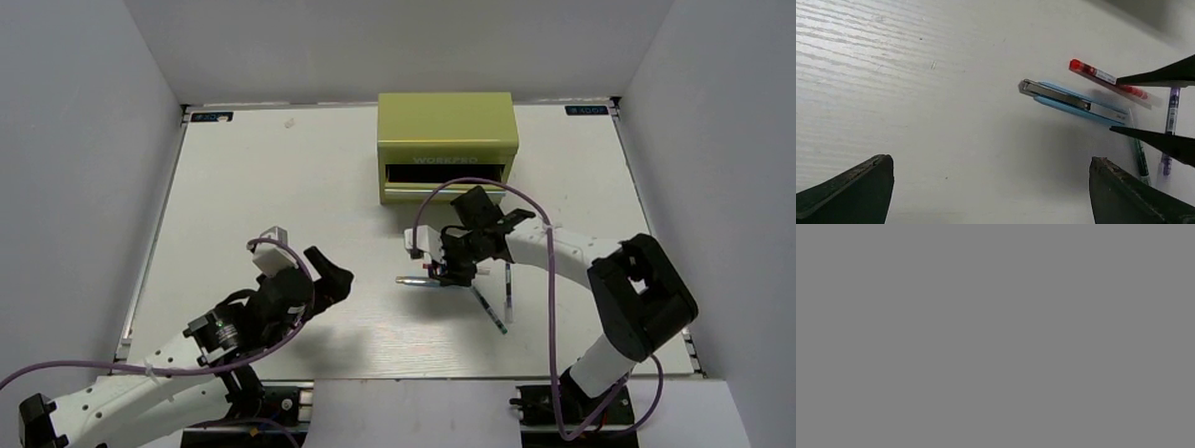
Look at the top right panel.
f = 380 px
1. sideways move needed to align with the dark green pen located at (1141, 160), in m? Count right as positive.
+0.160
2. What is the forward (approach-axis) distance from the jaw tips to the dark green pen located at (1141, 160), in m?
0.152
